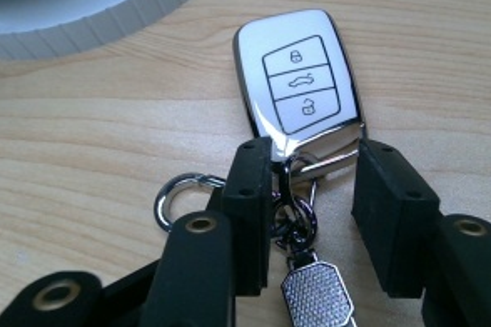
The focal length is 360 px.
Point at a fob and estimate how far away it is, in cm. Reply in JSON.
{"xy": [296, 80], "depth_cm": 12.1}
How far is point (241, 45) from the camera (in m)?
0.131
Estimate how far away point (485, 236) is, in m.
0.066
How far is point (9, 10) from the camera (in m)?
0.156
